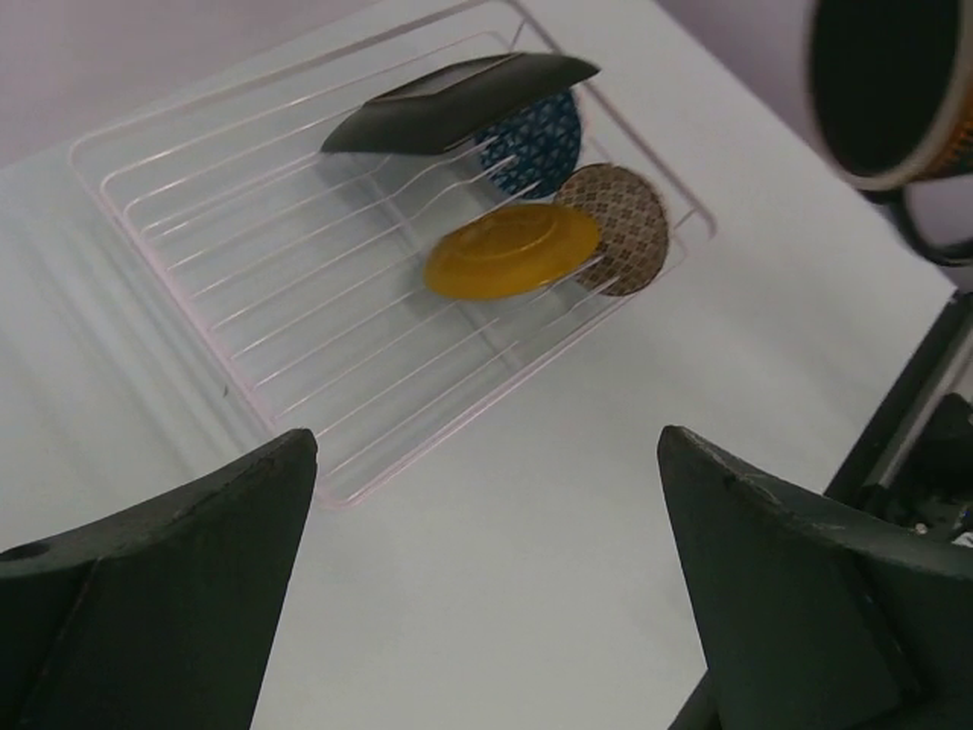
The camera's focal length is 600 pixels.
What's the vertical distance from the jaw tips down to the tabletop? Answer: 34.0 centimeters
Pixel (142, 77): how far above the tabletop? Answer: 2.8 centimeters
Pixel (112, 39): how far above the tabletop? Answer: 7.0 centimeters
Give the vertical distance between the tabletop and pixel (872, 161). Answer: 33.5 centimeters
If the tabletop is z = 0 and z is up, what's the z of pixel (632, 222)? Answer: 10.1 centimeters
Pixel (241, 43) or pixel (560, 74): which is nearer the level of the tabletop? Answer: pixel (241, 43)
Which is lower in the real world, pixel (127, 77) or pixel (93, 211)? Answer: pixel (93, 211)
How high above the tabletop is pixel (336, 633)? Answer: 0.0 centimeters
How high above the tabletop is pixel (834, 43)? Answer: 34.0 centimeters
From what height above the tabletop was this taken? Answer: 48.2 centimeters
